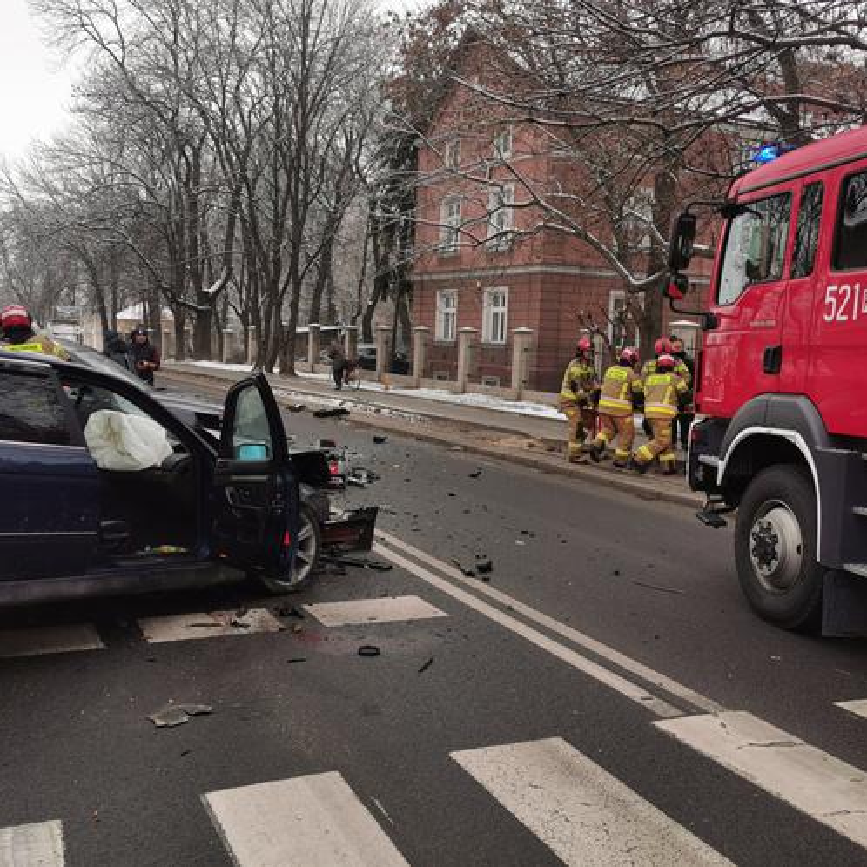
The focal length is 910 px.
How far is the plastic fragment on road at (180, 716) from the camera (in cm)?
402.7
